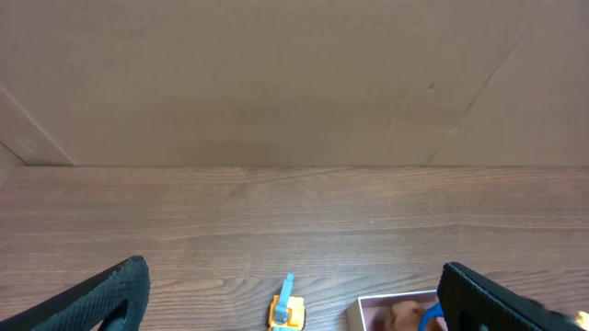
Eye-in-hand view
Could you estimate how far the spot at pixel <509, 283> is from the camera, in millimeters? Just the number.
573
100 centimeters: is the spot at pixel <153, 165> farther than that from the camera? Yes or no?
No
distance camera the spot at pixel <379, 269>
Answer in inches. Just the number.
22.5
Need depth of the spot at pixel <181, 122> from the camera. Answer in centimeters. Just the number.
56.6
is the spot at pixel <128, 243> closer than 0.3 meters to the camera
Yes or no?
No
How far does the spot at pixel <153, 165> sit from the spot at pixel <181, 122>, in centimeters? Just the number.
17.3
